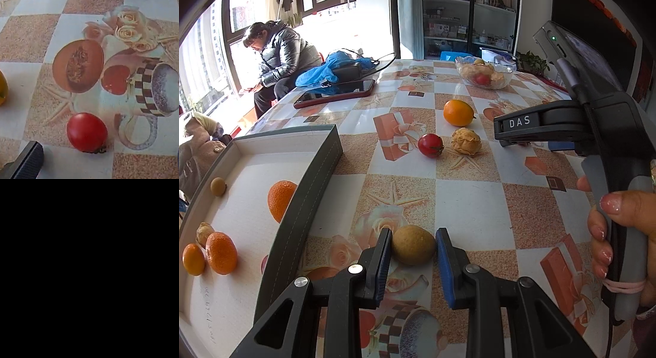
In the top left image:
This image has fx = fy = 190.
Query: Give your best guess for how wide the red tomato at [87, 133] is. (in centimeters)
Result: 2.4
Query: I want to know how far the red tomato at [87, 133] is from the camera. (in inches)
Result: 4.1
